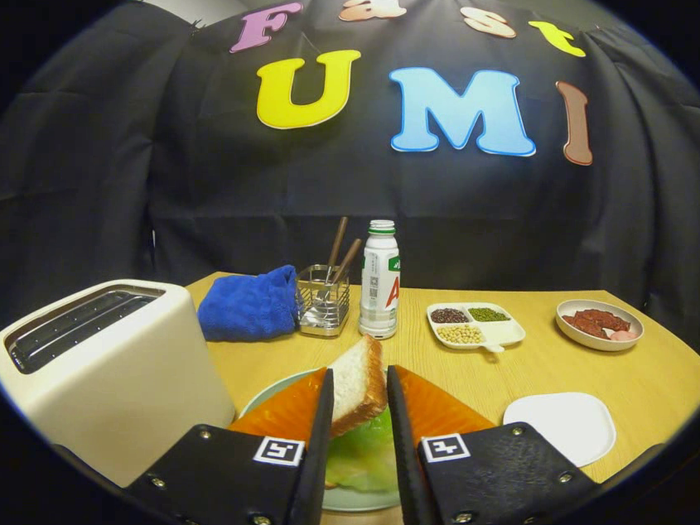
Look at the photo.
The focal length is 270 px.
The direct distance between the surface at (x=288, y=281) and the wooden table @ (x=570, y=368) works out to twenty inches.
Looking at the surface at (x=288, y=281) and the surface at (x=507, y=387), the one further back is the surface at (x=288, y=281).
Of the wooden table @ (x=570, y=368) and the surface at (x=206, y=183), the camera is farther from the surface at (x=206, y=183).
